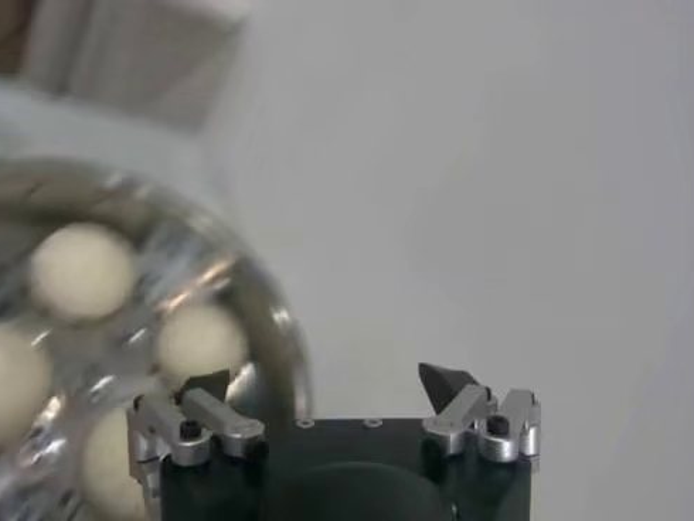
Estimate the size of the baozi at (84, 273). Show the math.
True size: about 7.7 cm
Endpoints: (84, 222), (84, 320)
Apparent size = 320 - 222 = 98 px
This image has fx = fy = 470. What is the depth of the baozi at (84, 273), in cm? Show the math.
Depth = focal length * true size / apparent size = 470 * 7.7 / 98 = 36.9 cm
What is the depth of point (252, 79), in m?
0.776
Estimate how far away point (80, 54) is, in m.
1.352
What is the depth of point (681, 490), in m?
0.344
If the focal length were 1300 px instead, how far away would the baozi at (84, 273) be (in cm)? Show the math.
Depth = focal length * true size / apparent size = 1300 * 7.7 / 98 = 102.1 cm
